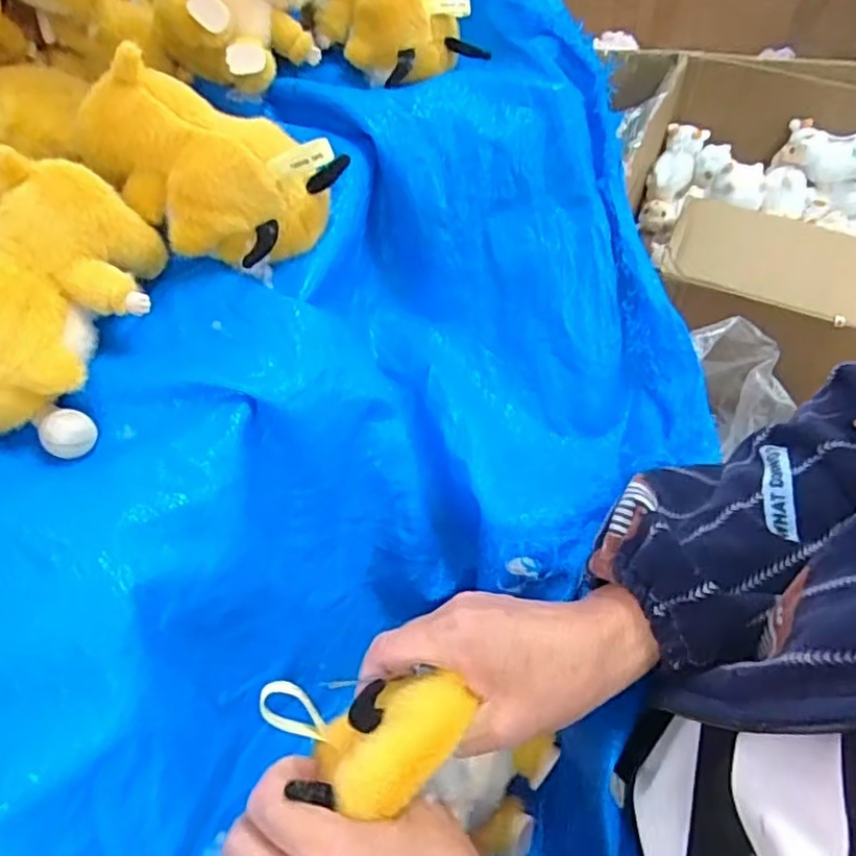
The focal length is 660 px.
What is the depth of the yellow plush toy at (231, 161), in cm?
38.9
